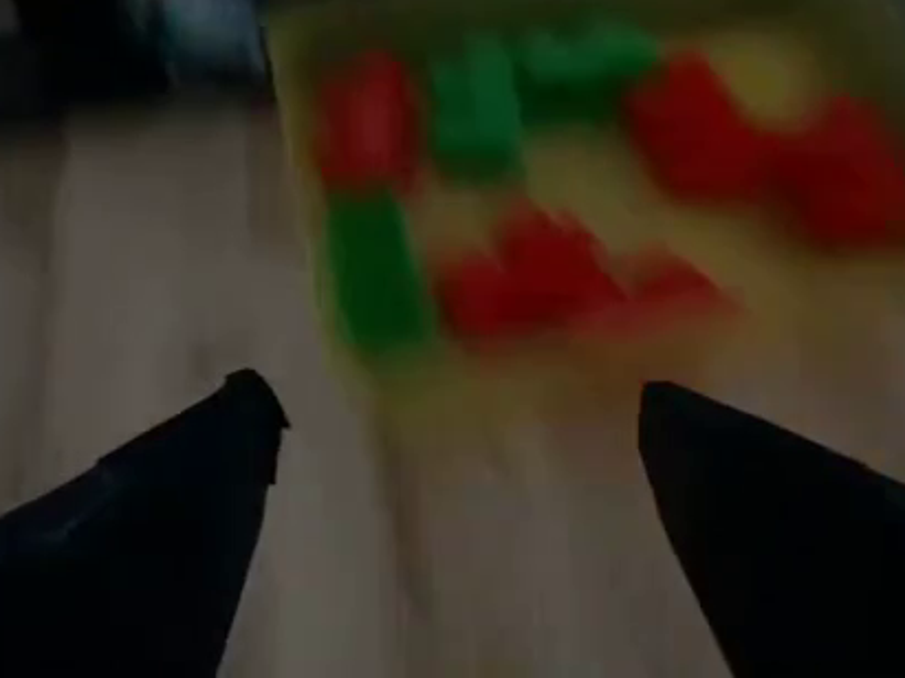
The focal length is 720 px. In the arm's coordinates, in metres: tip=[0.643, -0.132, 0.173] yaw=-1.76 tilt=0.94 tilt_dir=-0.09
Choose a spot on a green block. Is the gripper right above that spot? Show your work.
Green block: at (375, 265)
Where the gripper would land: (489, 601)
Offset right in the image: about -0.037 m
Offset up in the image: about 0.116 m
Image right, in the arm's axes = (cos(yaw), sin(yaw)) = (cos(-1.76), sin(-1.76)) = (-0.188, -0.982)
Image up, in the arm's axes = (-sin(yaw), cos(yaw)) = (0.982, -0.188)
Move = offset right * image right + offset up * image up = -0.037 * (-0.188, -0.982) + 0.116 * (0.982, -0.188) = (0.121, 0.015) m
New position = tip + move = (0.643, -0.132) + (0.121, 0.015) = (0.764, -0.117) m
Distance to move = sqrt(0.121^2 + 0.015^2) = 0.122 m
Lined up (within 0.02 m)? 0.122 >= 0.02, so no
